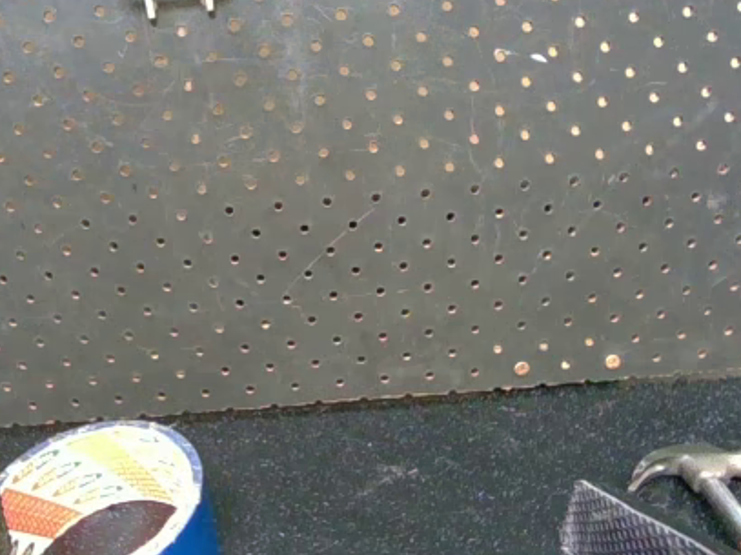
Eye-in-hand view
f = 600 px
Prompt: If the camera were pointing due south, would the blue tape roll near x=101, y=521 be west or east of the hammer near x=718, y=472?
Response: east

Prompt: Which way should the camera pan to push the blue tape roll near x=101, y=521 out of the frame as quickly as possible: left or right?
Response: right

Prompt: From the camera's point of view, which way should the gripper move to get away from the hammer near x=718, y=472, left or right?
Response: left

